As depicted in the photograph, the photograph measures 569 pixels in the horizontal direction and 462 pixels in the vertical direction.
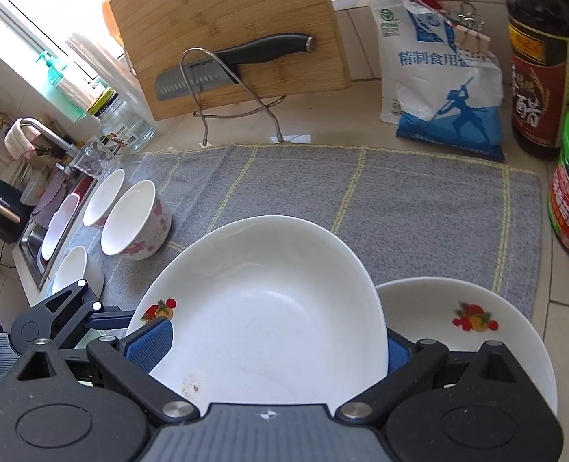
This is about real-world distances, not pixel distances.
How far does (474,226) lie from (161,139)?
1.820 ft

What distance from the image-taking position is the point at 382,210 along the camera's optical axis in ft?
0.823

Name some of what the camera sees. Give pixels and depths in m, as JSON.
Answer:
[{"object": "sink", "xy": [35, 233], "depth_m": 0.917}, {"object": "knife", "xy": [234, 59], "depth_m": 0.299}]

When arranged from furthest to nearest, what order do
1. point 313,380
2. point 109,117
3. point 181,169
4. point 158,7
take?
point 109,117 → point 181,169 → point 158,7 → point 313,380

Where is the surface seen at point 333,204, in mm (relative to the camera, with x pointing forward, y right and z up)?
(278, 45, 24)

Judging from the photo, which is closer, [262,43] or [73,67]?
[262,43]

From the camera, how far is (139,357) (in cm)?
9.7

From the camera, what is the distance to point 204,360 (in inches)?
6.50

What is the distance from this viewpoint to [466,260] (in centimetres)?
19.6

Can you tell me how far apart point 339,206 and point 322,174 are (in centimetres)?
4.9

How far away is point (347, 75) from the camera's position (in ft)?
0.898

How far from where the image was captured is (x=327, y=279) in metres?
0.145

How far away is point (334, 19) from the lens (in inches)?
9.48

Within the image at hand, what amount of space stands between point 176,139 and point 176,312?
0.415 meters

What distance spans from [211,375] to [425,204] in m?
0.206

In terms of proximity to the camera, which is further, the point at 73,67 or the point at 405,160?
the point at 73,67

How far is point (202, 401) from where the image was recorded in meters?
0.149

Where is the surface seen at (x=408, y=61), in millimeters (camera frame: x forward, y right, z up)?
(230, 115, 157)
